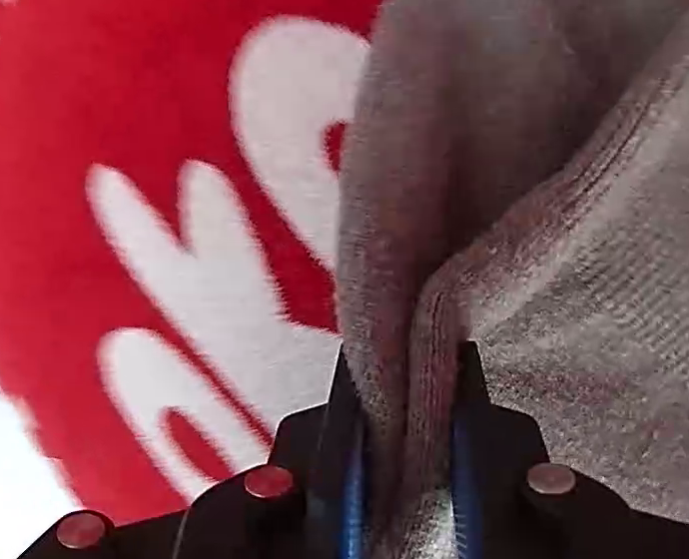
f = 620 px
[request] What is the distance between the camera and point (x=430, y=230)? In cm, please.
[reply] 11.8
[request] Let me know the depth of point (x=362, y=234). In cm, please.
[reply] 11.4
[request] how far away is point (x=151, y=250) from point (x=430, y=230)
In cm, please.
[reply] 14.3
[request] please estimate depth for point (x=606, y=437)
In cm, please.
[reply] 13.7
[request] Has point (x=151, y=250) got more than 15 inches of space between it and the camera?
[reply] No
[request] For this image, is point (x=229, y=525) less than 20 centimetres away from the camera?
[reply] Yes
